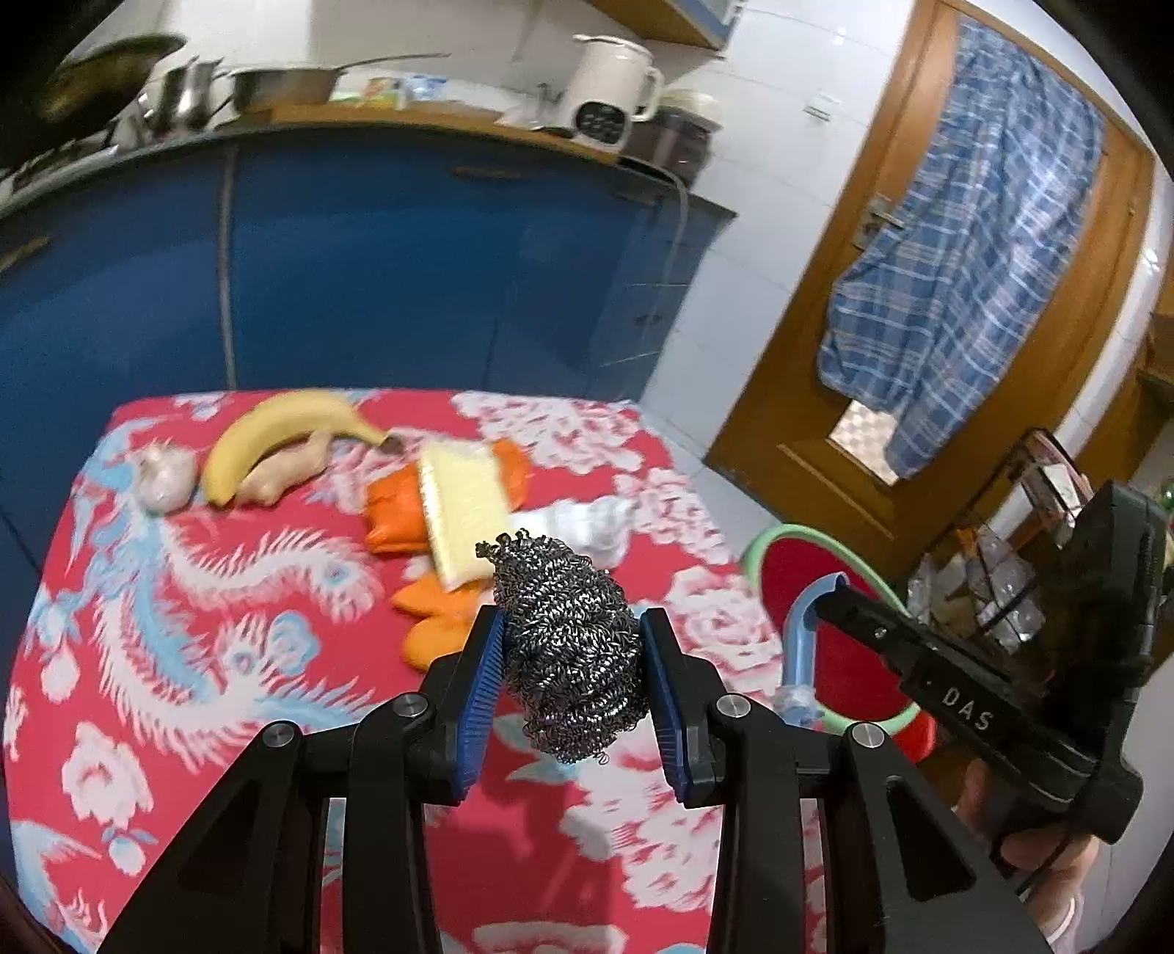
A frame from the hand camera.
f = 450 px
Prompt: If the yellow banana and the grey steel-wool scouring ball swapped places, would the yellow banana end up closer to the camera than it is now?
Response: yes

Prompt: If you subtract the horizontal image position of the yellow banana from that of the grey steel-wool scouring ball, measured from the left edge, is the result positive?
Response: yes

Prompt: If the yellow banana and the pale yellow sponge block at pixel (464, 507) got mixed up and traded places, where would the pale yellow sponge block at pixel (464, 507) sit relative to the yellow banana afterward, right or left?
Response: left

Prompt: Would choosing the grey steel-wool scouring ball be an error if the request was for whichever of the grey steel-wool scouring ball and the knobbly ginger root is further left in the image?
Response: yes

